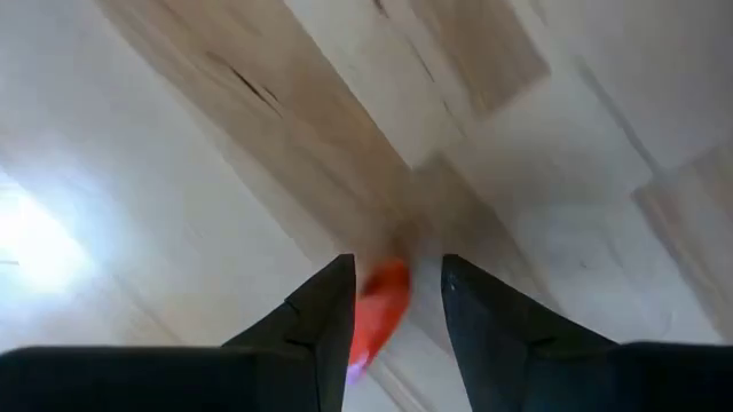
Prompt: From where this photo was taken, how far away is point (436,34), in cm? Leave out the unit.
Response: 9.5

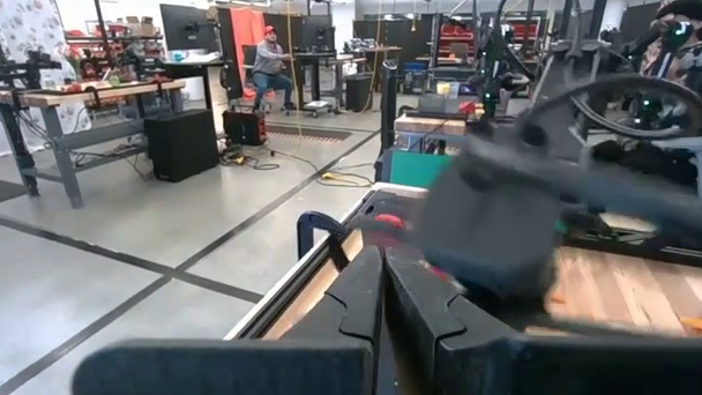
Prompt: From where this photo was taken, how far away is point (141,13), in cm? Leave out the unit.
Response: 434.7

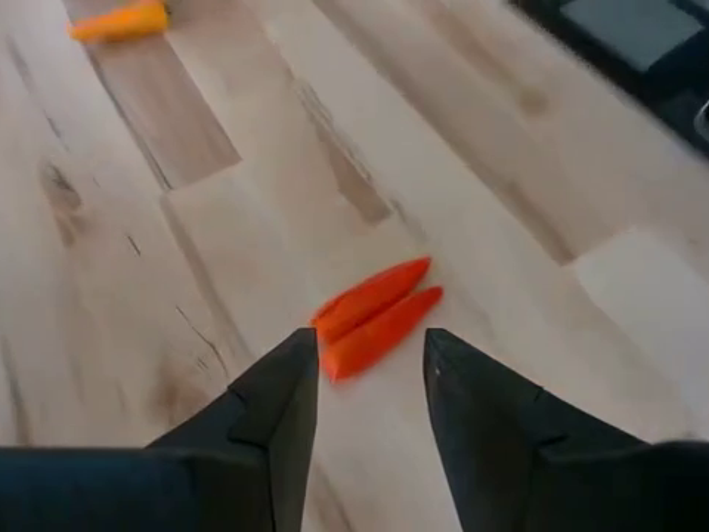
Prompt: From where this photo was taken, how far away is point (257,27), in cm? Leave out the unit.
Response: 27.3

